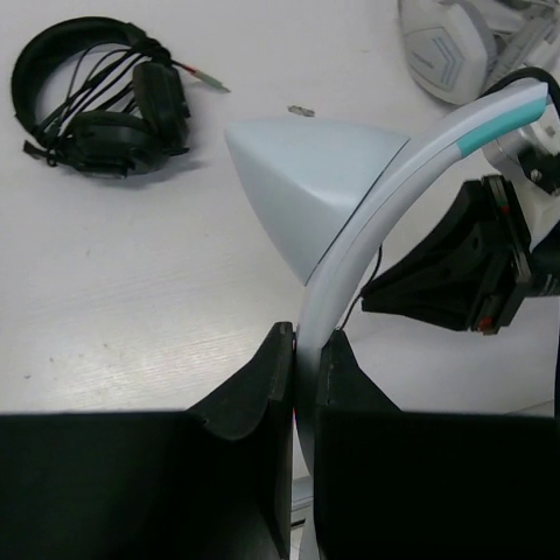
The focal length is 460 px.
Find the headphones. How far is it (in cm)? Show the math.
Position in the image: (98, 140)
Edge pixels: (12, 97), (184, 97)
Size in the image = 184 - 12 = 172 px
True size: about 17.4 cm
Distance from the camera = focal length * true size / size in the image = 460 * 17.4 / 172 = 46.5 cm
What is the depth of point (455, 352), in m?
0.494
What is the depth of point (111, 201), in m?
0.478
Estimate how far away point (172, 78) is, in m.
0.450
